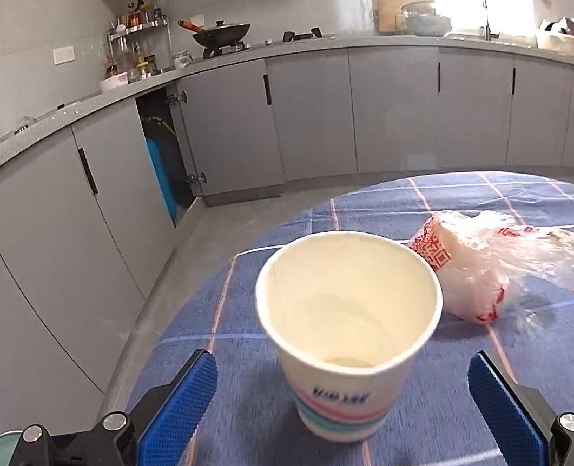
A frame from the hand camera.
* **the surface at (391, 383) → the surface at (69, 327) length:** 902mm
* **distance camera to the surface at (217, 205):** 1851mm
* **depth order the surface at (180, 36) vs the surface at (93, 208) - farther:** the surface at (180, 36)
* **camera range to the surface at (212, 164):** 1719mm
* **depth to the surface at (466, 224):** 183mm
